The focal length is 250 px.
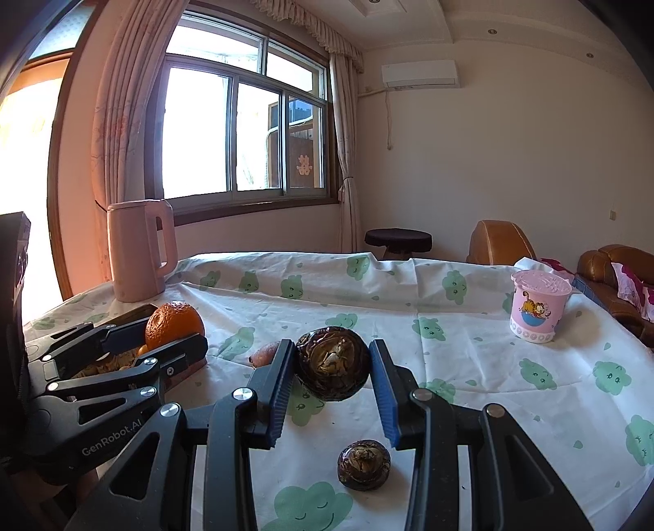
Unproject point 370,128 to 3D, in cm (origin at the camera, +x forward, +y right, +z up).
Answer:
(228.5, 42.6, 162.9)

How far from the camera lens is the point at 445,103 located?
1798 mm

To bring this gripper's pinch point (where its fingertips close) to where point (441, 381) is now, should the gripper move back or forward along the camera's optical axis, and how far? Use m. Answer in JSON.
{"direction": "forward", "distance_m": 0.095}

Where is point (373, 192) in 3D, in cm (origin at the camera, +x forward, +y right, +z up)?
(249.1, 45.5, 93.1)

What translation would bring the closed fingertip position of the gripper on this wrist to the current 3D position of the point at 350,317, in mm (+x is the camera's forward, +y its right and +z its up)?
(246, 30, -18)

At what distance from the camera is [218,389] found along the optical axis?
223mm

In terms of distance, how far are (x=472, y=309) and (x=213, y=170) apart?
5.128ft

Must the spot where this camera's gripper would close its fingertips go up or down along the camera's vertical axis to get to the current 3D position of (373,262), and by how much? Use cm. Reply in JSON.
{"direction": "up", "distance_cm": 7.0}

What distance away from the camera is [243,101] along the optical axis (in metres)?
1.377

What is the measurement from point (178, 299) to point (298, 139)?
200.7cm

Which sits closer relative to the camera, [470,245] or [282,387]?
[282,387]

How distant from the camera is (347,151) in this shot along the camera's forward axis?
2.146 m

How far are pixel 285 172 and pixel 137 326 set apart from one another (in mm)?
1919

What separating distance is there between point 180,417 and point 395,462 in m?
0.158

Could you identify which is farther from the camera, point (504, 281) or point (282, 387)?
point (504, 281)

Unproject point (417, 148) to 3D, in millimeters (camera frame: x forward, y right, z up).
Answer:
(2118, 867, 1306)

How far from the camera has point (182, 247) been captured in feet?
3.900

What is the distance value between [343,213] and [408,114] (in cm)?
126.5

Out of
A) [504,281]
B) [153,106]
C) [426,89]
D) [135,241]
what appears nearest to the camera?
[504,281]

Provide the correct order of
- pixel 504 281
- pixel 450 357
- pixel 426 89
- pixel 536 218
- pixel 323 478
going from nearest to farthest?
pixel 323 478
pixel 450 357
pixel 504 281
pixel 536 218
pixel 426 89

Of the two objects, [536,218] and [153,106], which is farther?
[536,218]

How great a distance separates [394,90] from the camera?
200.1 cm

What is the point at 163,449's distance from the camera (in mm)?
47

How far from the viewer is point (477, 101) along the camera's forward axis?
5.304 ft

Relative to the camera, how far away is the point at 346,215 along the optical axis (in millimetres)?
2381

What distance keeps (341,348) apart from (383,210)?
8.395 feet

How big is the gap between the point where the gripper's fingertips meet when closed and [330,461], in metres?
0.101
